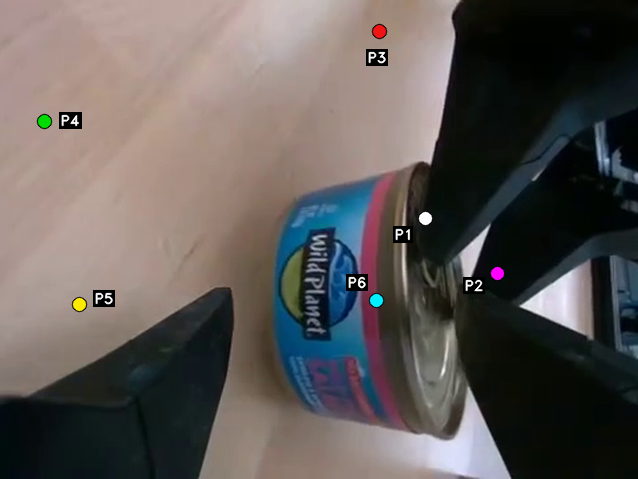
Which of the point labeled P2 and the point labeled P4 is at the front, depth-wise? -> the point labeled P4
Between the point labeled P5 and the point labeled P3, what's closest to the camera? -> the point labeled P5
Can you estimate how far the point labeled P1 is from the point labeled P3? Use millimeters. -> about 163 mm
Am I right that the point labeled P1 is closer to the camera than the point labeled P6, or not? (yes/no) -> no
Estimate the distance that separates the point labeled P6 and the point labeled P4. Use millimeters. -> about 103 mm
